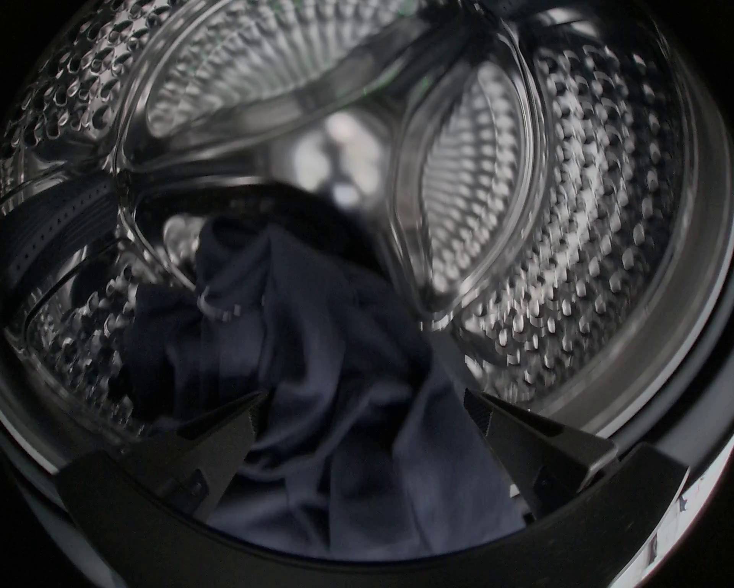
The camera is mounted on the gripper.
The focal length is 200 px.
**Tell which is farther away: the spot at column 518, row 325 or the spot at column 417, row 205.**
The spot at column 518, row 325

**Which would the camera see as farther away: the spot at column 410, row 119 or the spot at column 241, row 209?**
The spot at column 241, row 209

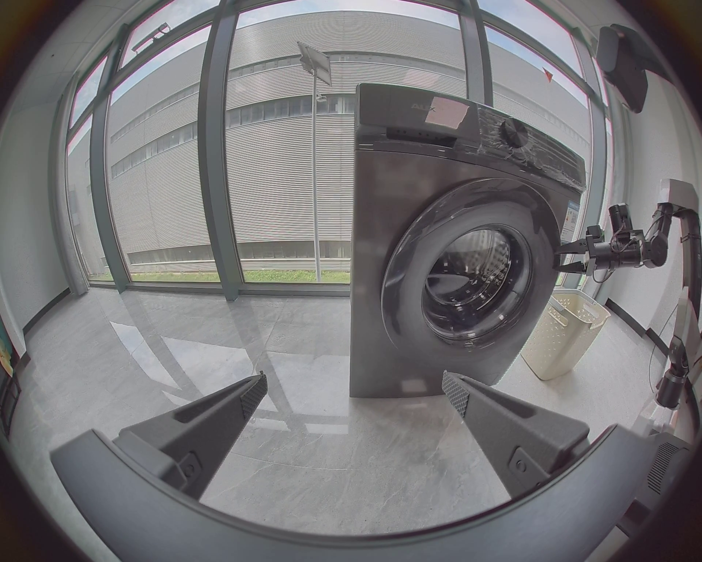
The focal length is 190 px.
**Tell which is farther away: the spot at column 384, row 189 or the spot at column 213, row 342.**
The spot at column 213, row 342

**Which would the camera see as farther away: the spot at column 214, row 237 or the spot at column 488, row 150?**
The spot at column 214, row 237

